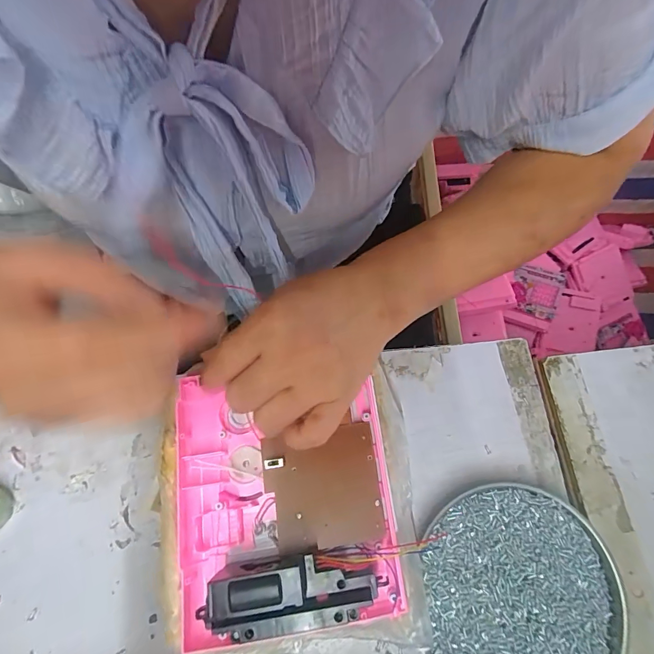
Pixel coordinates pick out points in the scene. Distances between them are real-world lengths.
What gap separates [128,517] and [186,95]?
0.275 metres

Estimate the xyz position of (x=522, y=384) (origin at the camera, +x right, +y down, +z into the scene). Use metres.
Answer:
(0.163, 0.048, 0.310)

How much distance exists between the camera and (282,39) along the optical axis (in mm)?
180

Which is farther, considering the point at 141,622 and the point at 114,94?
the point at 141,622

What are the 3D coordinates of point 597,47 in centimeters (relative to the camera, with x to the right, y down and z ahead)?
(14.7, -15.1, 20.5)

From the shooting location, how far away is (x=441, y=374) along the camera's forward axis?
31.6 cm

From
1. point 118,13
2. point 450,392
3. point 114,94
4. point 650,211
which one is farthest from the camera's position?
point 650,211

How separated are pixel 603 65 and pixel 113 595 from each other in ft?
1.475

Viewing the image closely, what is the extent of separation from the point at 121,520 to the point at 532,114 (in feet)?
1.309

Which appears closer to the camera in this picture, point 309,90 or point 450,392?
point 309,90

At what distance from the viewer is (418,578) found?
0.780ft

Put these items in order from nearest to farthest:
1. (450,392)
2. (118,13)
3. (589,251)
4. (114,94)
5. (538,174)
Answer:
(118,13)
(114,94)
(538,174)
(450,392)
(589,251)

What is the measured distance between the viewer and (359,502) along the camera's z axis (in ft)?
0.819

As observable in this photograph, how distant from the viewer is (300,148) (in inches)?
8.78

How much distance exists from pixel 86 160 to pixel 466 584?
333 mm

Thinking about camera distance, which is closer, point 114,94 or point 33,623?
point 114,94

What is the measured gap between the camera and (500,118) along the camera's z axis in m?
0.251

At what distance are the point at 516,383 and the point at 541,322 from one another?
571mm

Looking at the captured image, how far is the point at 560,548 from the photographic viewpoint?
0.819 feet

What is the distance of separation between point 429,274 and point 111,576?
30.2 centimetres

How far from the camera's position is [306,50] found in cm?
18.4

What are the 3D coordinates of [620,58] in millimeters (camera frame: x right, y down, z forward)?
(166, -151, 212)

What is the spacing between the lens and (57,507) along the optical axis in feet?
0.973
